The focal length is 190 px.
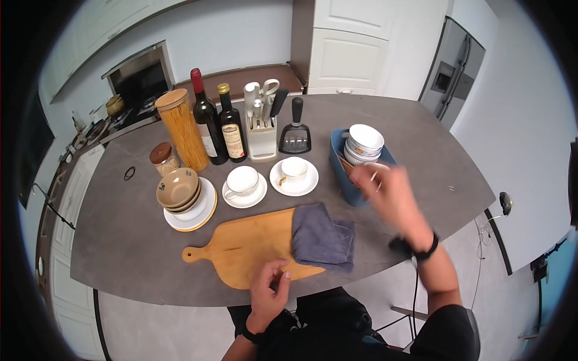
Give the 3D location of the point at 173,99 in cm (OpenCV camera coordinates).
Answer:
(-33.9, -22.3, 36.8)

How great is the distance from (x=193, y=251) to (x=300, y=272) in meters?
0.275

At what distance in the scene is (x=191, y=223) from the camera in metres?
0.437

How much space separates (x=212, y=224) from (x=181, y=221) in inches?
3.92

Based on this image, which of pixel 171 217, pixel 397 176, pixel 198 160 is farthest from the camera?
pixel 198 160

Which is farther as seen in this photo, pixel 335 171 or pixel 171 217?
pixel 335 171

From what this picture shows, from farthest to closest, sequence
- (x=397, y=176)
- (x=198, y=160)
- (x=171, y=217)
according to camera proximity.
(x=198, y=160)
(x=171, y=217)
(x=397, y=176)

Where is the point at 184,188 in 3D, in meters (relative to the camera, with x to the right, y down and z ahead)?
(-0.313, 0.014, 0.428)

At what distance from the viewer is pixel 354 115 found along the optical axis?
2.756 ft

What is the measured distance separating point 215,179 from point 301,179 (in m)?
0.278

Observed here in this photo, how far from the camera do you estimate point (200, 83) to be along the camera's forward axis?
1.252 feet

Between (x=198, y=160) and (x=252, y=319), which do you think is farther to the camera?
(x=198, y=160)

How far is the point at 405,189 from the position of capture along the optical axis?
270 mm

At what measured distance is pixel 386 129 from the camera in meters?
0.780

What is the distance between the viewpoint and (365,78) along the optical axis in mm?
1270

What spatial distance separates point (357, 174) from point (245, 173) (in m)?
0.307

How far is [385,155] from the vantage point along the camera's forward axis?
539 mm

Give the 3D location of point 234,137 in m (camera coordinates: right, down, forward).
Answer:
(-0.197, -0.136, 0.515)

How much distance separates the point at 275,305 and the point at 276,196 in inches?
11.67

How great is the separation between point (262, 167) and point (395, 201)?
41.9 centimetres

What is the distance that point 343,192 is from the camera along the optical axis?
0.547 m

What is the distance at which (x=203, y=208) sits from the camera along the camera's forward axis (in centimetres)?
46.3
